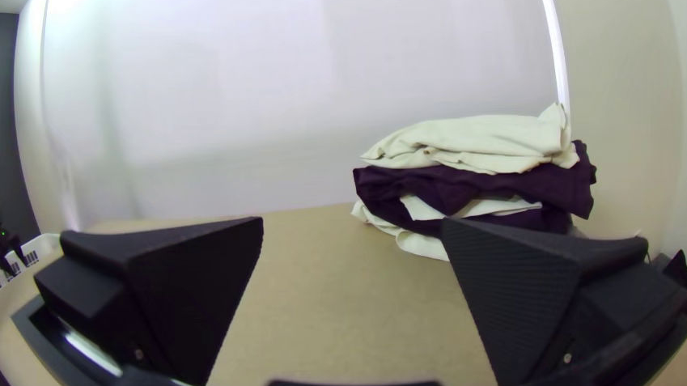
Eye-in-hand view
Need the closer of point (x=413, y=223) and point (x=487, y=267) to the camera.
Point (x=487, y=267)
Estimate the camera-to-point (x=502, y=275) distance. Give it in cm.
Approx. 6.5 cm
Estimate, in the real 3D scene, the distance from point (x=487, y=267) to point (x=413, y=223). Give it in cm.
Approx. 29.0 cm
